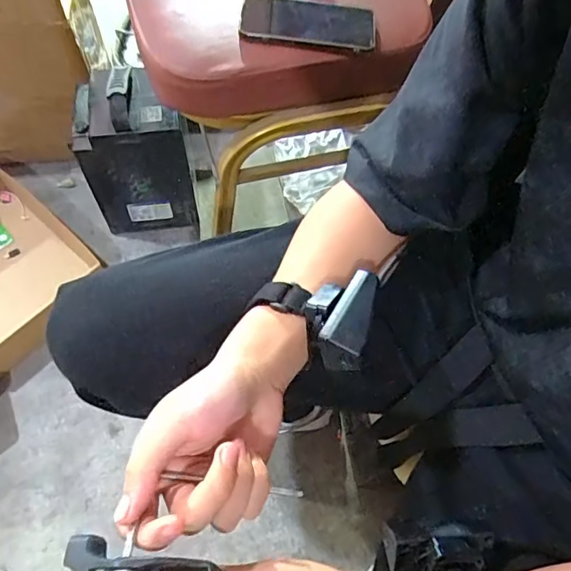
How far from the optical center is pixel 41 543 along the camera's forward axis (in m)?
0.758

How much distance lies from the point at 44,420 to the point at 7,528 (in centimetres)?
16.5

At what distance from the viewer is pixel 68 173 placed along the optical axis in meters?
1.117

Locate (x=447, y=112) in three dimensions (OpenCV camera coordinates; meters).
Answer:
(0.112, -0.120, 0.341)

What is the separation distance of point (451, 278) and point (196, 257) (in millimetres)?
224

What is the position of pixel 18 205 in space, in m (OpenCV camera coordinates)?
(-0.569, -0.171, 1.056)

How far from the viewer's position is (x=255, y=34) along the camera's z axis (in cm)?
59.9

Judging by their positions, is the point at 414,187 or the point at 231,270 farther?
the point at 231,270

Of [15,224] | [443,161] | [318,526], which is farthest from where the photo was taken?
[15,224]

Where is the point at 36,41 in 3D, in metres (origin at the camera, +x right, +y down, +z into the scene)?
(-0.432, -0.424, 0.860)

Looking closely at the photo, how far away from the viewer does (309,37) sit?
2.008 feet

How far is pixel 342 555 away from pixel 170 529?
61.1 centimetres

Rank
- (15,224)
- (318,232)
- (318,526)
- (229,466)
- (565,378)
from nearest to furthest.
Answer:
1. (229,466)
2. (565,378)
3. (318,232)
4. (318,526)
5. (15,224)

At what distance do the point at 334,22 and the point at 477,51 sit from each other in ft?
1.193

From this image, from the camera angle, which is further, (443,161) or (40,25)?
(40,25)

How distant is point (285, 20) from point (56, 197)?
71.1cm

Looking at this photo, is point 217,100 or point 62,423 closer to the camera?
point 217,100

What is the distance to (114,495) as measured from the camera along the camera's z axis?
79.9 cm

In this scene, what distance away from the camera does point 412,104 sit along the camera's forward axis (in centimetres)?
38.3

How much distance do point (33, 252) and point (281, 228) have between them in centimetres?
75.7

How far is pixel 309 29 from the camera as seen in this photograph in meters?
0.616

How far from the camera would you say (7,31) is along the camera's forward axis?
82.9 cm

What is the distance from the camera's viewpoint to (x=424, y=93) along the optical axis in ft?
1.209
